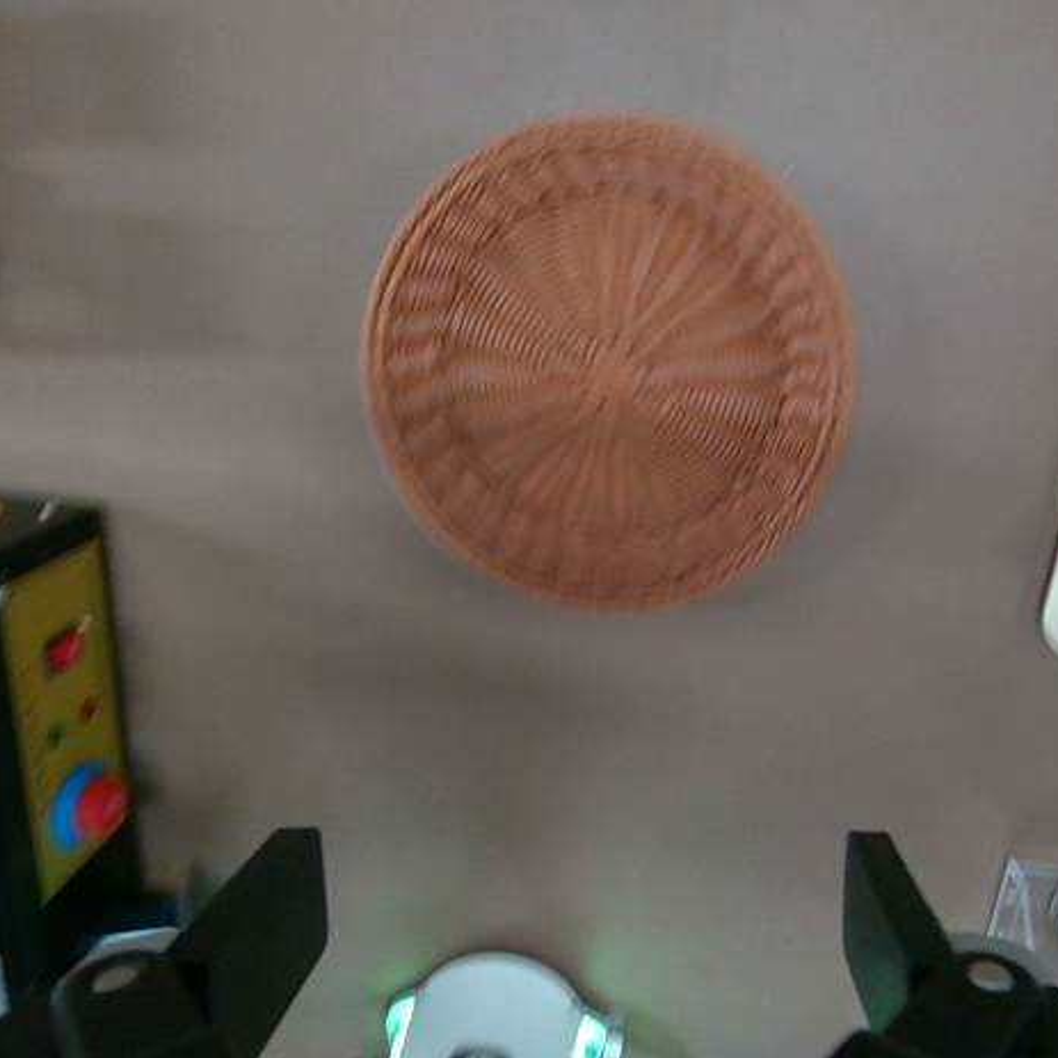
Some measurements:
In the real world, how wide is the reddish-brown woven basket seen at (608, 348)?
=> Close to 28.8 centimeters.
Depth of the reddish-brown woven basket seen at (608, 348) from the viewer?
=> The camera is 55.8 centimeters from the reddish-brown woven basket seen at (608, 348).
